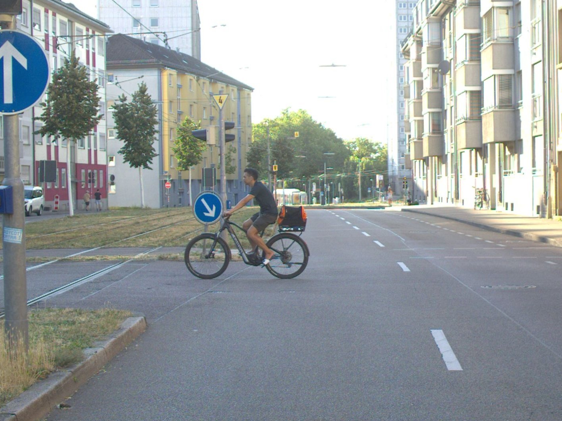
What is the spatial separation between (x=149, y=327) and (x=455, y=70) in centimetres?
6692

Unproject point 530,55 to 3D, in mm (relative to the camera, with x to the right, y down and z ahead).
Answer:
(10021, -6179, 54553)

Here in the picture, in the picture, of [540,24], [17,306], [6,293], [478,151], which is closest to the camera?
[17,306]

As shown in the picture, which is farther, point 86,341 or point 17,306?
point 17,306

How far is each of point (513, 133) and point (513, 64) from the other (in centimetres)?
280

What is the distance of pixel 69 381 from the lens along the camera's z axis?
967 cm

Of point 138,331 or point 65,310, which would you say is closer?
point 138,331

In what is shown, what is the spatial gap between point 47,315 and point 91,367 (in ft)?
15.3

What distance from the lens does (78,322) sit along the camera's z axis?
13349 mm

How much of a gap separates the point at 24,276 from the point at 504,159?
144 feet

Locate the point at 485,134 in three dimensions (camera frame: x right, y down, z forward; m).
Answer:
(9.82, -3.61, 65.20)

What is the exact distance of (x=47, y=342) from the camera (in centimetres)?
1178

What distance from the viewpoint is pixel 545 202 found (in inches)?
2021

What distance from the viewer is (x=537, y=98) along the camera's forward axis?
52803 millimetres

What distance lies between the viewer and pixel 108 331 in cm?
1250

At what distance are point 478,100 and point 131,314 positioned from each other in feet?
173

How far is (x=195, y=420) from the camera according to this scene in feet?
29.0

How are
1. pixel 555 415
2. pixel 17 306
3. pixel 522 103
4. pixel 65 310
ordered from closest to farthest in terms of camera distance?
pixel 555 415 → pixel 65 310 → pixel 17 306 → pixel 522 103

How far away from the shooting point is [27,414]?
8244mm

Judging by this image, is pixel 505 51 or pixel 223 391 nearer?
pixel 223 391

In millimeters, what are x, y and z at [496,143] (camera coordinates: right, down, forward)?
(10256, -3200, 64714)

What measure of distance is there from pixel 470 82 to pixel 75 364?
5887 centimetres

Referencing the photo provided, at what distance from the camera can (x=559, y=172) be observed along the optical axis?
159ft
